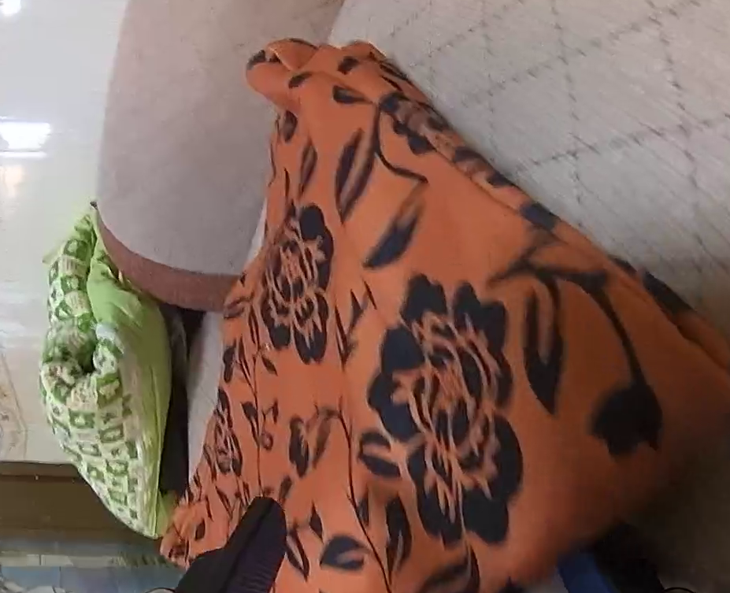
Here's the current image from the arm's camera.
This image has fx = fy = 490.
distance between the surface at x=461, y=475 and the surface at x=134, y=432	599 millimetres.
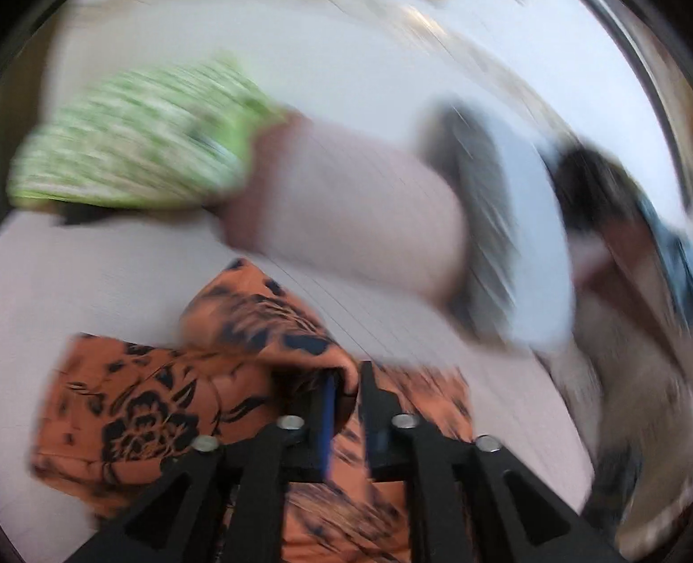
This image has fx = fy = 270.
distance between the surface at x=425, y=137 and the surface at x=515, y=201	328 millimetres.
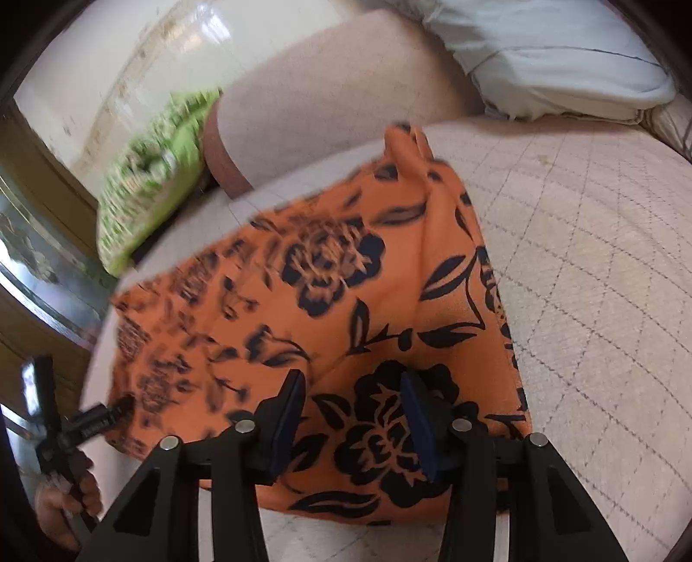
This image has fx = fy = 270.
distance between the surface at x=567, y=345 and the surface at x=284, y=91	466 millimetres.
